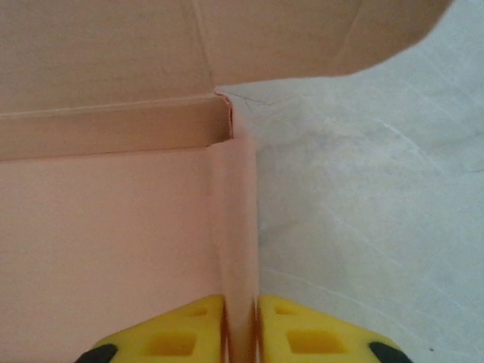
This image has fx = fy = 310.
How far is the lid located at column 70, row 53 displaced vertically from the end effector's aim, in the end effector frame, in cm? up 6.8 centimetres
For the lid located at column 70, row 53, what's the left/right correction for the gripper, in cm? left 6.0 centimetres
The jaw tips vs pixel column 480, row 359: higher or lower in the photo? higher
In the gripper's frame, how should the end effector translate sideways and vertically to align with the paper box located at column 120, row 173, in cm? left 4.5 centimetres, then up 2.8 centimetres
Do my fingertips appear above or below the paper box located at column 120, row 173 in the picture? below
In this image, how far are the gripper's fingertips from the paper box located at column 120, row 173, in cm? around 6.5 centimetres
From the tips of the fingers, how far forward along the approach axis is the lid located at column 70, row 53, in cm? around 5.0 centimetres
